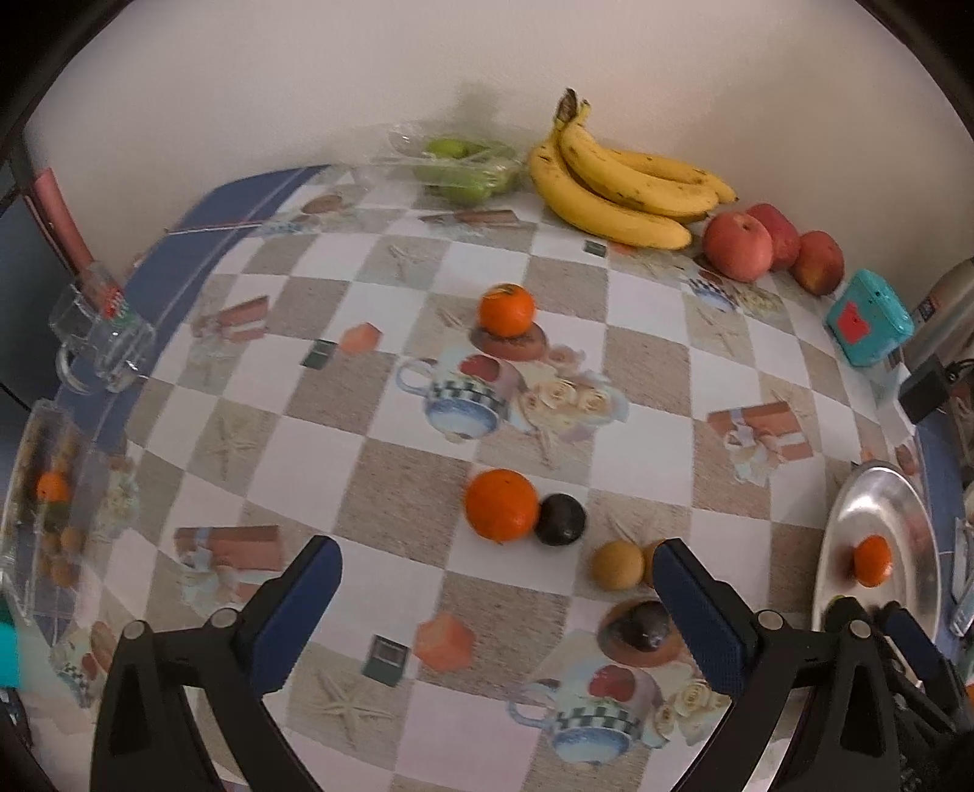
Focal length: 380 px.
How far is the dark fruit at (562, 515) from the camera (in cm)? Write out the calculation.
True size ≈ 2.7 cm
Edges: (555, 547), (568, 494)
Size in the image = √((568 - 555)² + (547 - 494)²) = 55 px
Depth = focal length × true size / size in the image = 380 × 2.7 / 55 = 18.7 cm
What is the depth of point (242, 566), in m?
0.177
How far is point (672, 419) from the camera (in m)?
0.226
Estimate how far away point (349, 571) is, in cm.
18.1
